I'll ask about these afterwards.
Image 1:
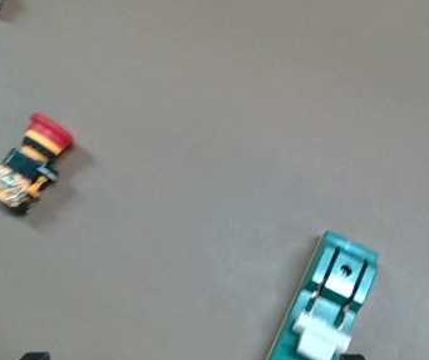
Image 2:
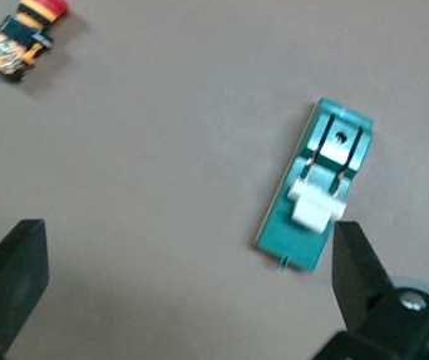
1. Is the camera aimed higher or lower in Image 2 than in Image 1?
lower
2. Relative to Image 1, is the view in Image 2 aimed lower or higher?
lower
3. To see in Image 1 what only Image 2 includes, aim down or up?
down
